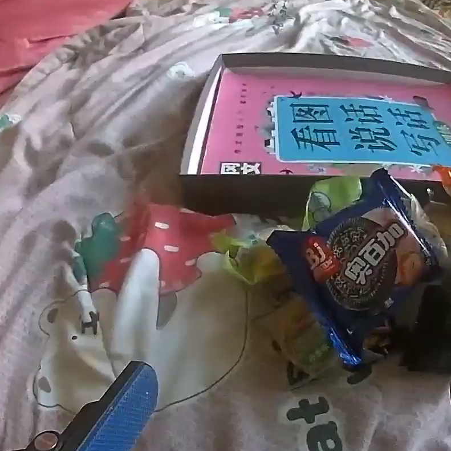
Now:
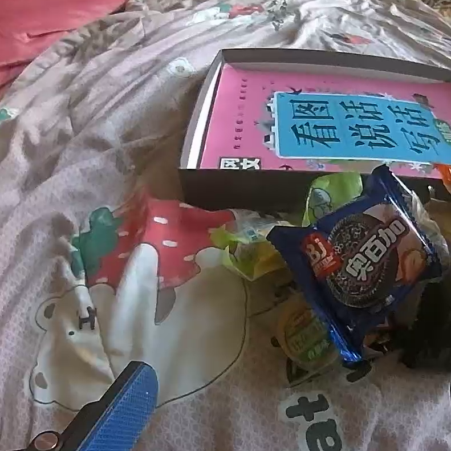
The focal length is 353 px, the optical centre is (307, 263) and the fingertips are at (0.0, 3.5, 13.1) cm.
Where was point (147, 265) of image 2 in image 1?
[149, 270]
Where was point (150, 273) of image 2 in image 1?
[151, 278]
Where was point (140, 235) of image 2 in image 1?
[142, 240]
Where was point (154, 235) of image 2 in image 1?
[156, 240]
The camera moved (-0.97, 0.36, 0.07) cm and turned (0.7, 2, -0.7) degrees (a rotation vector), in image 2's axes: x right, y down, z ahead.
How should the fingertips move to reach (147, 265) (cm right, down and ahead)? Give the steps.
In image 1: (149, 270)
Lens distortion: too large to triangulate
Depth by eye ≈ 18.2 cm
Right of the camera ≈ -8.9 cm
Down from the camera ≈ 0.1 cm
Offset = (right, down, depth) − fingertips = (-8.9, 0.1, 18.2) − (0.0, 3.5, 13.1) = (-8.9, -3.4, 5.1) cm
Is that point where the fingertips would close? no
